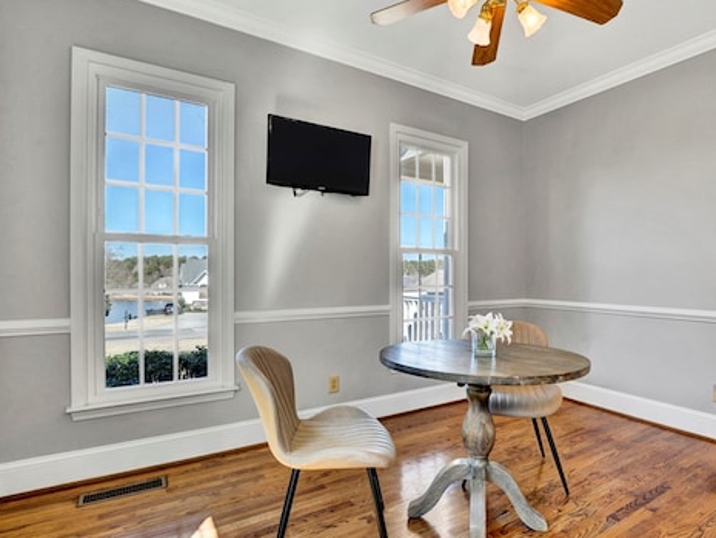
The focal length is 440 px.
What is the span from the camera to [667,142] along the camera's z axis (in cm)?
312

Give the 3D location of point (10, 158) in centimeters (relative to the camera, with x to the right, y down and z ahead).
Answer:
(-175, -56, 248)

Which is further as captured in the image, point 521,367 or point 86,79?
point 86,79

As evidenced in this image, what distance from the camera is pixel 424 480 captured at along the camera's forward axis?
2.42m

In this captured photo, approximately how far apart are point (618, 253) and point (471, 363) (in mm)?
2398

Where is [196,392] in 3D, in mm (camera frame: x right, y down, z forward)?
(-982, 768, 2863)

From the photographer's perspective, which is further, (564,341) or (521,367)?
(564,341)

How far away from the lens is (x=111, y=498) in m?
2.42

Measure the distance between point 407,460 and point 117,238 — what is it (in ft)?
7.08

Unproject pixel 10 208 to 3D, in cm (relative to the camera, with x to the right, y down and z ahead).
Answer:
(-176, -31, 249)

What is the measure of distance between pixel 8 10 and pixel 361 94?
204cm

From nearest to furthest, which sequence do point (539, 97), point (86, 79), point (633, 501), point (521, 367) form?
1. point (521, 367)
2. point (633, 501)
3. point (86, 79)
4. point (539, 97)

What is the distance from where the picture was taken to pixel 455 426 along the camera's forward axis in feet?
10.8

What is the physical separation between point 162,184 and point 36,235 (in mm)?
676

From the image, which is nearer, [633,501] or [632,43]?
[633,501]

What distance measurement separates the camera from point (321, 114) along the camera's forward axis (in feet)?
10.8

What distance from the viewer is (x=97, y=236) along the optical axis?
2644 millimetres

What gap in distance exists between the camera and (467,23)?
114 inches

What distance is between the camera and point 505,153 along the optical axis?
4.26 metres

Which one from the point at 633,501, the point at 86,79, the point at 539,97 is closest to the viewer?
the point at 633,501

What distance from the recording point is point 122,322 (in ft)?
8.94

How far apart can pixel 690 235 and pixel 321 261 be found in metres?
2.73

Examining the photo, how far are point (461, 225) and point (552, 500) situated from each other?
7.85 feet
